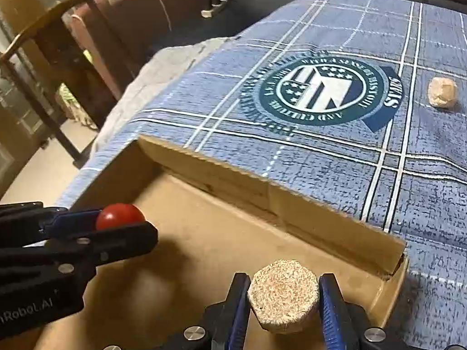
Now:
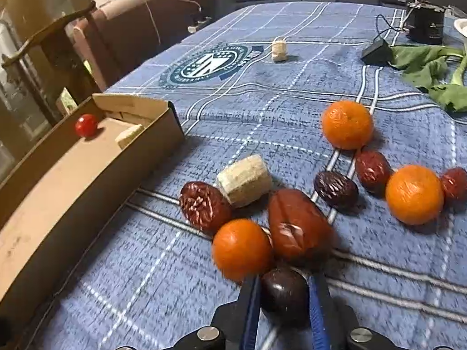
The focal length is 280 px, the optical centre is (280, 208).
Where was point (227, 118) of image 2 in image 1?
[444, 239]
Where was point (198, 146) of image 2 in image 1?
[416, 295]
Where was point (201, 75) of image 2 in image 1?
[325, 110]
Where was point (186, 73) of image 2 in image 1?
[290, 100]
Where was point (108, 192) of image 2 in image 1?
out of view
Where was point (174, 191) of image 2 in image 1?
out of view
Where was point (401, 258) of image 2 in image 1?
out of view
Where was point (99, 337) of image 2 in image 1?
out of view
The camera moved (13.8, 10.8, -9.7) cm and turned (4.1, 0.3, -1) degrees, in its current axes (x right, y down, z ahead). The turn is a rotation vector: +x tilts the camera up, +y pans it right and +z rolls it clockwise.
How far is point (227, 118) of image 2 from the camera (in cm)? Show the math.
Same point in image 1: (444, 239)
Lens distortion: too large to triangulate
Estimated depth ≈ 23.4 cm
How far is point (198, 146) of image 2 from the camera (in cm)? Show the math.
Same point in image 1: (416, 295)
Lens distortion: too large to triangulate
Estimated depth ≈ 22.1 cm
